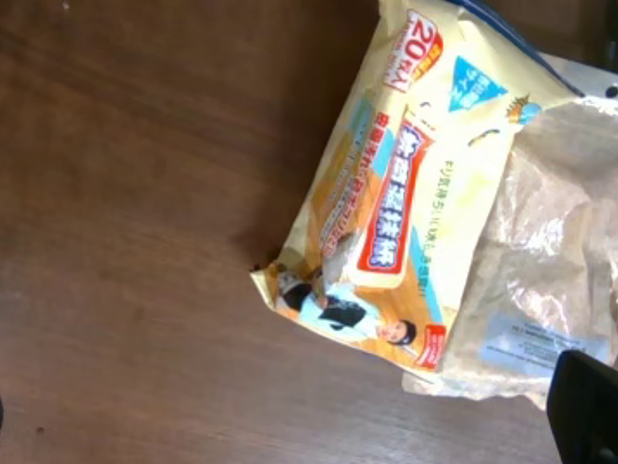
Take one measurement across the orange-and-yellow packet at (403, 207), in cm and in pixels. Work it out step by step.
Actual size ~ 19.5 cm
Edge pixels: (349, 345), (484, 7)
Size in pixels = sqrt((484 - 349)**2 + (345 - 7)**2) = 364 px
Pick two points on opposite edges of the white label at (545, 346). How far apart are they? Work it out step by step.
Actual size ~ 3.1 cm
Edge pixels: (538, 375), (550, 329)
Size in pixels = sqrt((550 - 538)**2 + (375 - 329)**2) = 48 px
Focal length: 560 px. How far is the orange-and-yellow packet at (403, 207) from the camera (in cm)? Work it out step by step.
Distance from the camera = focal length * actual size / size in pixels = 560 * 19.5 / 364 = 30.0 cm
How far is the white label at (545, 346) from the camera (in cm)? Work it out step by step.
Distance from the camera = focal length * actual size / size in pixels = 560 * 3.1 / 48 = 36.2 cm
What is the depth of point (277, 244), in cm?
34.7
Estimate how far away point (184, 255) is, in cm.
33.9
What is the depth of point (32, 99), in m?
0.312
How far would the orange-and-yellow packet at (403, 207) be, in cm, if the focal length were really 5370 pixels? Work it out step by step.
Distance from the camera = focal length * actual size / size in pixels = 5370 * 19.5 / 364 = 287.7 cm
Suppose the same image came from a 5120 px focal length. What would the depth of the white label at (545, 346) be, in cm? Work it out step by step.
Distance from the camera = focal length * actual size / size in pixels = 5120 * 3.1 / 48 = 330.7 cm
